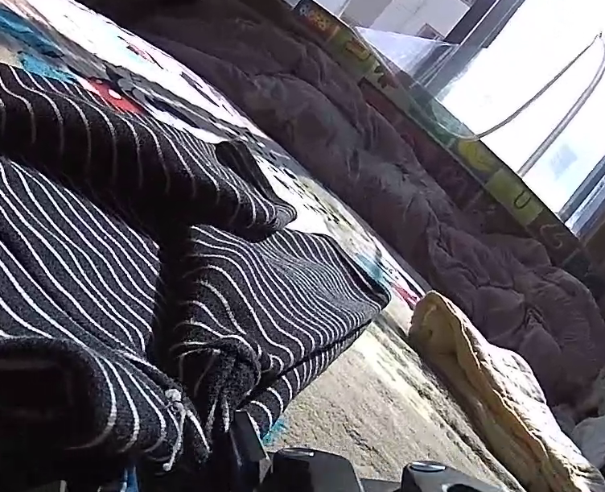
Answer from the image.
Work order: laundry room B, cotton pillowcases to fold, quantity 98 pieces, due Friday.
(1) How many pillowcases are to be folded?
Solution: The work order lists 98 pieces.
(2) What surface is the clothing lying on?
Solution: It is lying on a soft, pale blanket or cover with a colourful printed pattern.
(3) Depth to the folded yellow cloth at pixel x=500, y=382, please. [cm] No need to be exact.
Solution: 54 centimetres
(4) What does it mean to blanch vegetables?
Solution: Boil briefly, then cool in ice water.
(5) what is distance of the striped garment at pixel x=32, y=221 to the camera
[cm] No need to be exact.
Solution: 18 centimetres
(6) What is the true 3D distance from the folded yellow cloth at pixel x=500, y=382 to the striped garment at pixel x=32, y=221 in cm? No need to be exact.
Solution: 47 centimetres
(7) Need depth of the spot at x=591, y=104 from the camera. [cm] No need to be exact.
Solution: 181 centimetres
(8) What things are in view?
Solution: There is a dark garment with white stripes, a pale yellow cloth, a patterned cover, a bunched-up purplish-brown quilt, a strip with colourful letter squares, a window and part of a black gripper.
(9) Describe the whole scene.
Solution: A dark garment with white stripes lies on a sunlit, colourfully printed cover, with a pale yellow cloth nearby. Behind them is a bunched-up purplish-brown quilt next to a bright window and a strip of colourful letter squares. The view is tilted, and part of a black gripper shows at the bottom.
